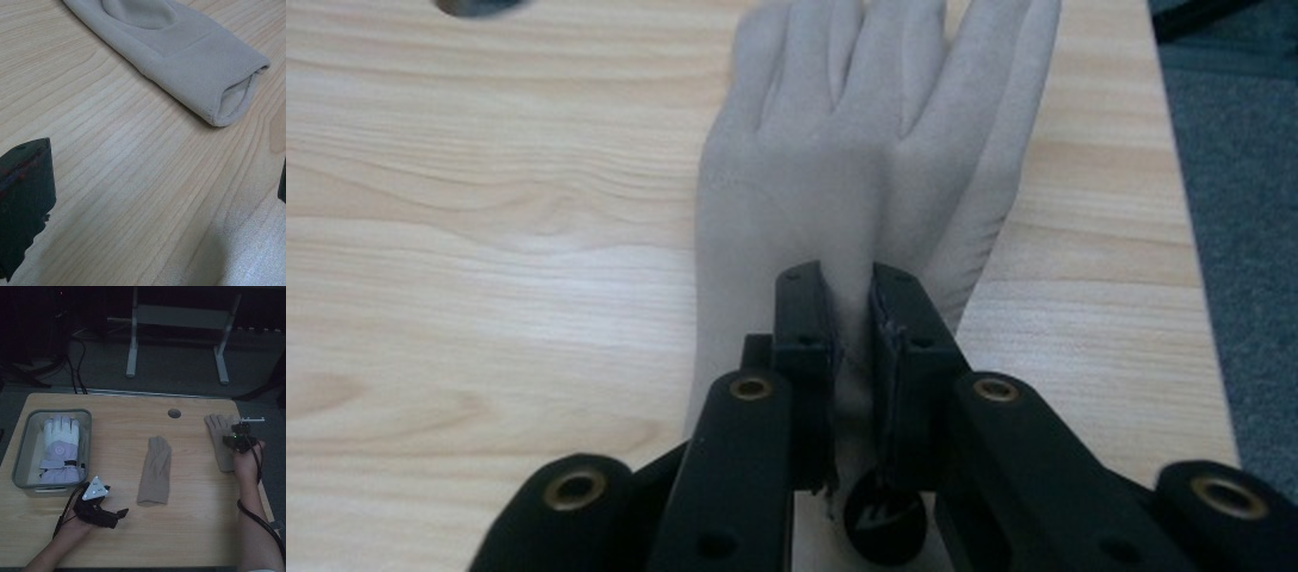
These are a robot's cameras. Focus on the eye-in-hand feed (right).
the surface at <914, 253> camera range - 13.3 cm.
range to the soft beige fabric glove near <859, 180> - 13.2 cm.
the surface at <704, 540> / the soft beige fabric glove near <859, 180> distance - 10.0 cm.
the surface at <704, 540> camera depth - 4.9 cm.
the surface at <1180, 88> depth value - 95.7 cm.
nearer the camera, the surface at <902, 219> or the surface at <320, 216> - The surface at <902, 219>.
